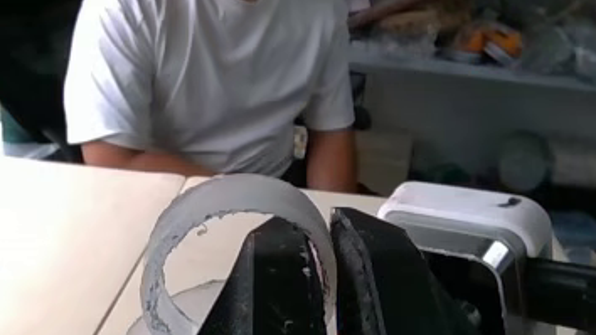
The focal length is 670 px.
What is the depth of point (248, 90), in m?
1.046
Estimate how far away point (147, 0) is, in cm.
94.9
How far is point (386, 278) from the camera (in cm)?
7.7
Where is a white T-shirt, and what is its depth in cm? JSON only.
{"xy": [197, 73], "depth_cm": 100.4}
